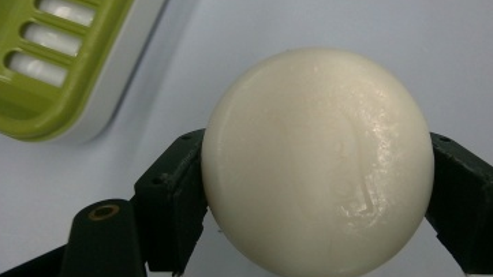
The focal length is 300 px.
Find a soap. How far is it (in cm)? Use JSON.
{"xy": [318, 160], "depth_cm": 7.1}
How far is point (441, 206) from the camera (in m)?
0.081
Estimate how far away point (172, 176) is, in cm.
6.9
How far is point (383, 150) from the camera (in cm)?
7.2
